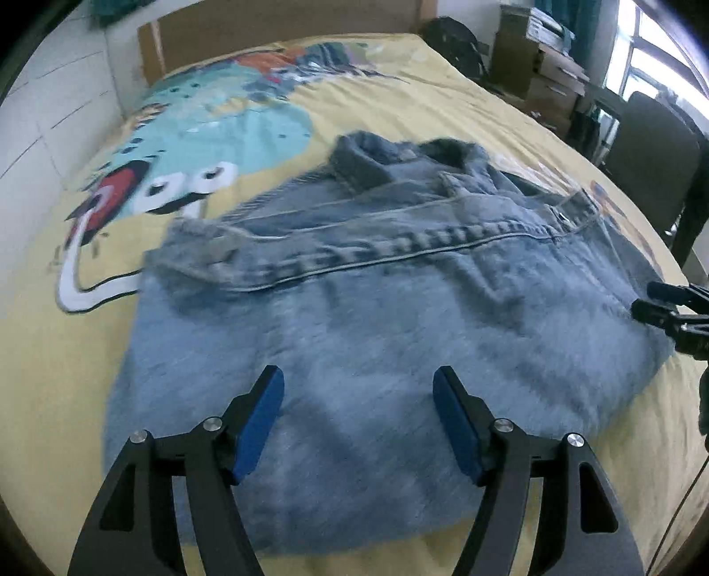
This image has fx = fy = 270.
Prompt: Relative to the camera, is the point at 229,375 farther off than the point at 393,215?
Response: Nope

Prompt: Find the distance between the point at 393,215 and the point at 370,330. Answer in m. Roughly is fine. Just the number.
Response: 0.09

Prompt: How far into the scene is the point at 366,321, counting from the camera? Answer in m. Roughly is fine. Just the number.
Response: 0.16

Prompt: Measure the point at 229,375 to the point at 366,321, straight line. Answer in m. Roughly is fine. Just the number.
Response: 0.08

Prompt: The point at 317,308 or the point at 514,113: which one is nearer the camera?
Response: point at 317,308

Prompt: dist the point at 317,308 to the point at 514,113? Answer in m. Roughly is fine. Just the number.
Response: 0.80

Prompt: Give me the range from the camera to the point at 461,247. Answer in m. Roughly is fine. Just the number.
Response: 0.18

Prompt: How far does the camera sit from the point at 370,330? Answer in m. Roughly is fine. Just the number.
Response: 0.15

